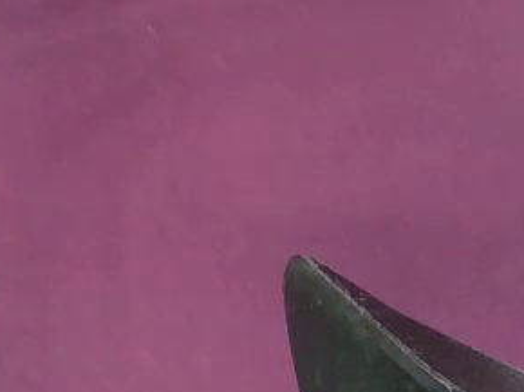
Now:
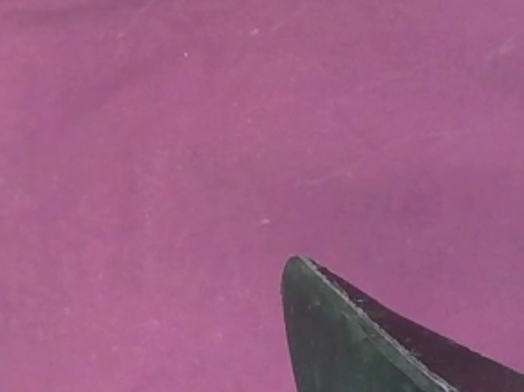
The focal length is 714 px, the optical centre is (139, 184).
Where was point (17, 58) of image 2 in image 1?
[2, 102]
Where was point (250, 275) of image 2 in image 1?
[234, 300]
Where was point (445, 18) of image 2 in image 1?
[401, 33]
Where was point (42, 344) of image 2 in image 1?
[37, 385]
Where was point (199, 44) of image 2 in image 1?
[172, 75]
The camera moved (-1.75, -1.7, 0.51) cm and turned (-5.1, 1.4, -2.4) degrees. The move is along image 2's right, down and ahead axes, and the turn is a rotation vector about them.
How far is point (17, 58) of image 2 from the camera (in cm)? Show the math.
In image 1: (2, 102)
Lens distortion: small
Without the rotation = (2, 102) rotated by (5.1, -1.4, 2.4) degrees = (-13, 30)
Disparity in x = -13 - 17 = -30 px
Pixels from centre = -13 - 139 = -152 px
Depth = (focal length * move right - pixels from centre * move ahead) / disparity = (714 * (-1.75) - (-152) * 0.51) / (-30) = (-1249.5 - (-77.52)) / (-30) = -1171.98 / (-30) = 39.1 cm
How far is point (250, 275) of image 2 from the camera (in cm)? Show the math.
In image 1: (234, 300)
Lens distortion: small
Without the rotation = (234, 300) rotated by (5.1, -1.4, 2.4) degrees = (212, 239)
Disparity in x = 212 - 250 = -38 px
Pixels from centre = 212 - 139 = 73 px
Depth = (focal length * move right - pixels from centre * move ahead) / disparity = (714 * (-1.75) - 73 * 0.51) / (-38) = (-1249.5 - 37.23) / (-38) = -1286.73 / (-38) = 33.9 cm
